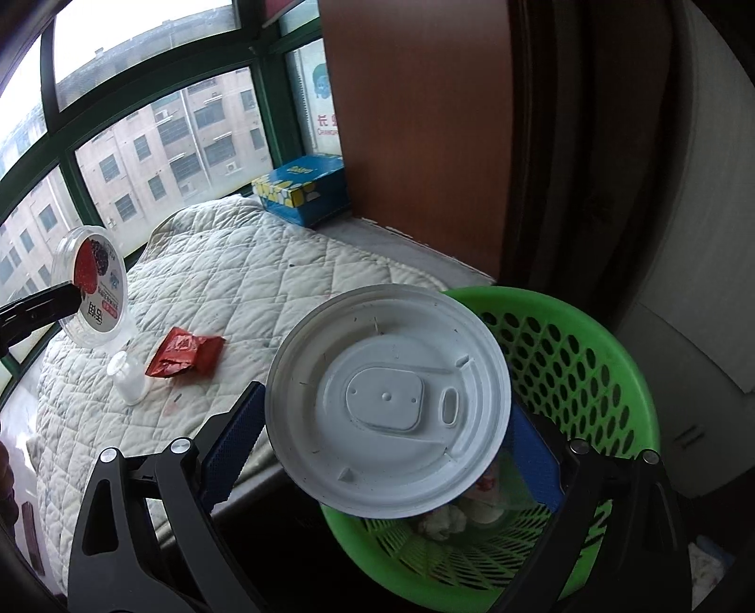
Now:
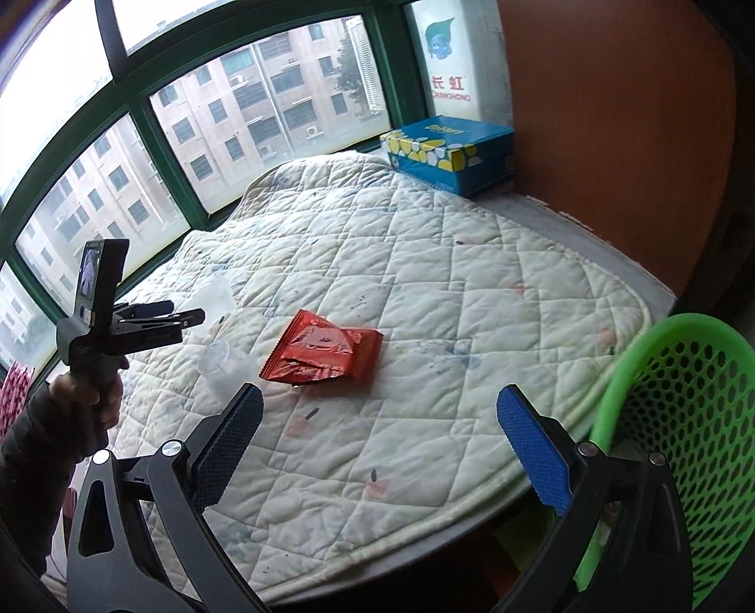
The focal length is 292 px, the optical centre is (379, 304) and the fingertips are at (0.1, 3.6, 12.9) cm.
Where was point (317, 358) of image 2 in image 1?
[178, 357]
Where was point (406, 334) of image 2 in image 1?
[239, 337]
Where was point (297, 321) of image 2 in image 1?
[171, 334]
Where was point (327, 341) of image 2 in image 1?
[185, 345]
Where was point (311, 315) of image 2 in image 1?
[179, 330]
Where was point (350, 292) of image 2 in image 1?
[209, 312]
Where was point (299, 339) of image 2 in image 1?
[170, 346]
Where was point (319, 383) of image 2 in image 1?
[179, 374]
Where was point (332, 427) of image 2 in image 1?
[188, 405]
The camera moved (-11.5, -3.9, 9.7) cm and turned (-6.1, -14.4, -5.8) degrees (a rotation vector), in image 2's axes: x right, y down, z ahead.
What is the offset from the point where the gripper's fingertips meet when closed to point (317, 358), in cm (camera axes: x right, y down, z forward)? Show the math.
In image 1: (178, 357)
Lens distortion: too large to triangulate
Depth ≈ 25.0 cm
Right of the camera ≈ -5.4 cm
Down from the camera ≈ 4.8 cm
Offset = (right, down, depth) - fingertips = (-5.4, 4.8, 25.0) - (0.1, 3.6, 12.9) = (-5.5, 1.2, 12.1) cm
Would the fingertips close on that exact spot? no
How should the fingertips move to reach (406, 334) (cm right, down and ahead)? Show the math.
In image 1: (239, 337)
Lens distortion: too large to triangulate
Depth ≈ 27.7 cm
Right of the camera = (x - centre x) · depth / focal length = (406 - 379) · 27.7 / 292 = 2.6 cm
Down from the camera = (y - centre y) · depth / focal length = (334 - 304) · 27.7 / 292 = 2.8 cm
Offset = (right, down, depth) - fingertips = (2.6, 2.8, 27.7) - (0.1, 3.6, 12.9) = (2.5, -0.8, 14.8) cm
Would the fingertips close on that exact spot? no
